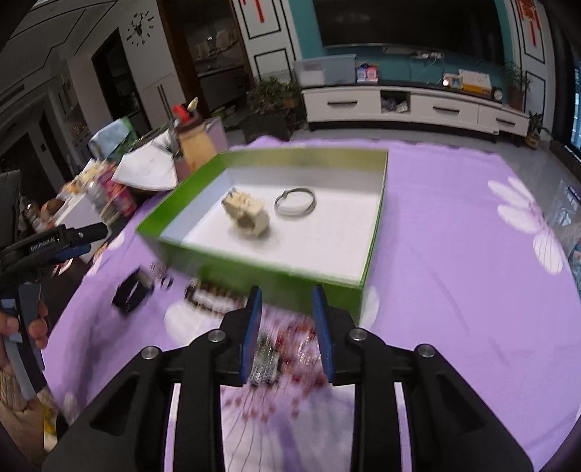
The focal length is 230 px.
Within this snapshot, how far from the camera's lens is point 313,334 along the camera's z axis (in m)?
0.189

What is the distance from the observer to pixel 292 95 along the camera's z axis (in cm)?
169.7

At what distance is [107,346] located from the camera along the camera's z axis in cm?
20.3

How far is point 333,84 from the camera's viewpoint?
1443mm

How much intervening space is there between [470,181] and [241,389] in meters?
0.438

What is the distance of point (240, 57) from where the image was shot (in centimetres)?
294.6

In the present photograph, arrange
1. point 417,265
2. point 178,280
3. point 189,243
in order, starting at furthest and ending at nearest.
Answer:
point 189,243 → point 178,280 → point 417,265

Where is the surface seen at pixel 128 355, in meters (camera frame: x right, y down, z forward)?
(-0.192, 0.143, 0.194)

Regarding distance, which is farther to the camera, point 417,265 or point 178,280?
point 178,280

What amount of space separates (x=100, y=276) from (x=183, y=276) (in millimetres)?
214

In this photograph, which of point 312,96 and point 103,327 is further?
point 312,96

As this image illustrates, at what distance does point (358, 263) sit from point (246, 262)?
0.123 m

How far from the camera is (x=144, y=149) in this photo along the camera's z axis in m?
0.476

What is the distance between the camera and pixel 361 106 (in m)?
1.487

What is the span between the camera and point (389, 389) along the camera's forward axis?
0.156 ft

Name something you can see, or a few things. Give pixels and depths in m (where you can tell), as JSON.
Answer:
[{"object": "black watch", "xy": [134, 290], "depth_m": 0.244}, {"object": "cream wristwatch", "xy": [247, 215], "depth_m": 0.265}, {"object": "box", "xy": [370, 249], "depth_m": 0.151}, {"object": "silver bangle", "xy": [295, 201]}, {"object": "dark bead bracelet", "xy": [212, 291]}]

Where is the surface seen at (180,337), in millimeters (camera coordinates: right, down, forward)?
(-117, 109, 207)

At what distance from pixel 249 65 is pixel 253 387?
2340 millimetres
